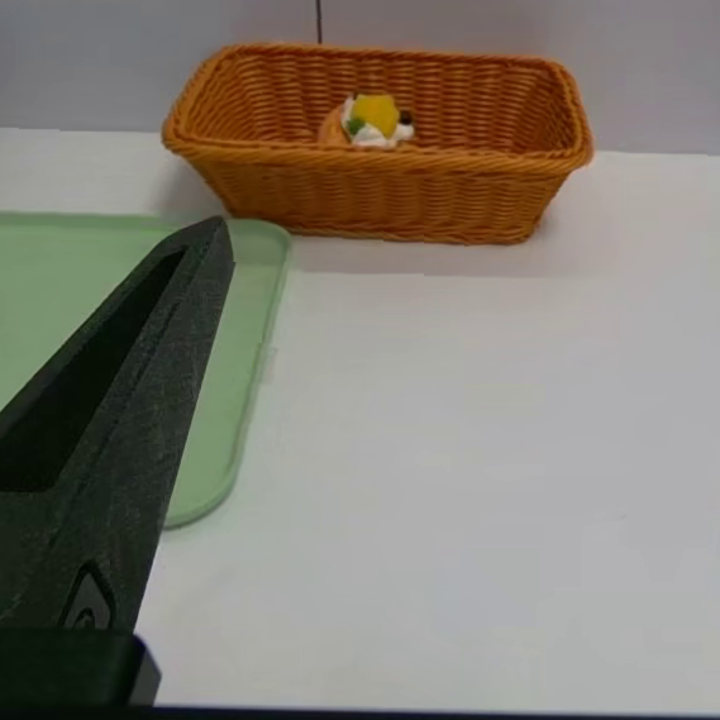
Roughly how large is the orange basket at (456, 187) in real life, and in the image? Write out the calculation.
Actual size ≈ 28.3 cm
Edge pixels: (163, 131), (591, 156)
Apparent size = √((591 − 163)² + (156 − 131)²) = 429 px
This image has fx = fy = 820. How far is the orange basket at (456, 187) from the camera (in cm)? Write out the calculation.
Distance = focal length × actual size / apparent size = 820 × 28.3 / 429 = 54.1 cm
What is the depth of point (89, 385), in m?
0.09
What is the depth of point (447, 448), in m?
0.45
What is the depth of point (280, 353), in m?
0.50
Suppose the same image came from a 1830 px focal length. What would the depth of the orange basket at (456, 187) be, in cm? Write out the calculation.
Distance = focal length × actual size / apparent size = 1830 × 28.3 / 429 = 120.7 cm
